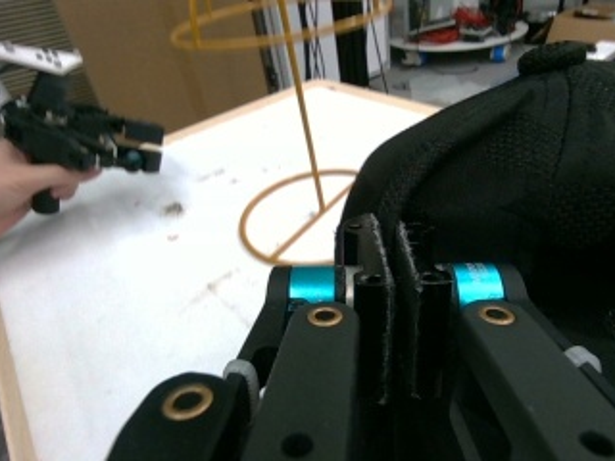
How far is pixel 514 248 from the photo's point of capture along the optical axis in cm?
10.9

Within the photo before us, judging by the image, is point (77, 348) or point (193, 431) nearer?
point (193, 431)

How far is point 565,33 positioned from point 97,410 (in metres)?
2.752

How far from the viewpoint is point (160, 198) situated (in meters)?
0.486

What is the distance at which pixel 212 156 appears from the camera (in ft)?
1.828

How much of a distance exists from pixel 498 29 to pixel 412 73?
0.669 m

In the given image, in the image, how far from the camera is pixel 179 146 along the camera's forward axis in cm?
59.8

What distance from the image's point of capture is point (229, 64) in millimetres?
2035

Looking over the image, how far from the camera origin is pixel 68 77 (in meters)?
0.399

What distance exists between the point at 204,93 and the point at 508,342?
2.152 meters

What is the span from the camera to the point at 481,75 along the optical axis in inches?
98.02

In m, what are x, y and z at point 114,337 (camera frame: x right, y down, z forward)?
(-0.143, 0.079, 0.322)

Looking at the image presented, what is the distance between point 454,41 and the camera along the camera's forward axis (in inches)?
106.85

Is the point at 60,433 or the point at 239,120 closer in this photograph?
the point at 60,433

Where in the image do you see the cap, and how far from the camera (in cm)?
(590,162), 11.6 cm

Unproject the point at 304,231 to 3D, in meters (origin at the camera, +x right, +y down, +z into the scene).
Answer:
(-0.002, 0.001, 0.386)

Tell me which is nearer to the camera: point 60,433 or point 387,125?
point 60,433

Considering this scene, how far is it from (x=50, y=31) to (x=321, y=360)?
2.703 meters
